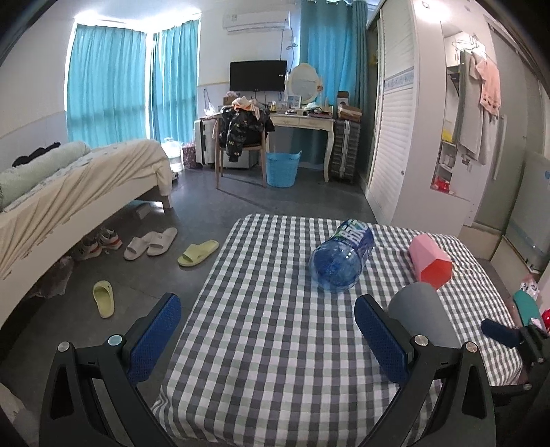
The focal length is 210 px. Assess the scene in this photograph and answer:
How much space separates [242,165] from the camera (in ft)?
8.096

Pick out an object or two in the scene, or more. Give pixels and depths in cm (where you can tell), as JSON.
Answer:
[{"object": "pink hexagonal plastic cup", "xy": [429, 259], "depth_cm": 25.6}, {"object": "black jacket", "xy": [240, 134], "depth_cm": 153.1}, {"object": "light blue plastic basket", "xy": [282, 169], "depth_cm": 192.1}, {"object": "blue-labelled clear plastic water bottle", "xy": [340, 261]}, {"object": "wall-mounted black TV", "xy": [258, 75], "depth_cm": 208.4}, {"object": "beige-sheeted bed", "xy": [69, 185]}]

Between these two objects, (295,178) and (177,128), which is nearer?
(295,178)

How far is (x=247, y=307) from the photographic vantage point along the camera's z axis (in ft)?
0.830

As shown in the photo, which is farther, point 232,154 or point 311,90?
point 311,90

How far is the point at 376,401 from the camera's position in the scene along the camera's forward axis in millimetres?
143

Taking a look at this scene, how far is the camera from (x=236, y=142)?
5.099 ft

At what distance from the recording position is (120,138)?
7.629 ft

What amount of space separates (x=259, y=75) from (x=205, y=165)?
1380 mm

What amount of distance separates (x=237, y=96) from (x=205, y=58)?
933 millimetres

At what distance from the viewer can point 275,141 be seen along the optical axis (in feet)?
8.298

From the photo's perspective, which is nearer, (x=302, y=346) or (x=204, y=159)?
(x=302, y=346)

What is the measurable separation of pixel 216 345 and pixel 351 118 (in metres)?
2.345

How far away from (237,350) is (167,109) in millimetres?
3642

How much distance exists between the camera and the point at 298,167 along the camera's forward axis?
2576 millimetres

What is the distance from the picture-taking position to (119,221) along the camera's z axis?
4.674 ft

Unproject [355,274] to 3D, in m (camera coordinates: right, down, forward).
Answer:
(0.113, 0.049, 0.254)

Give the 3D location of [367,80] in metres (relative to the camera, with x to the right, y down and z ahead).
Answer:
(1.183, -1.830, 1.778)
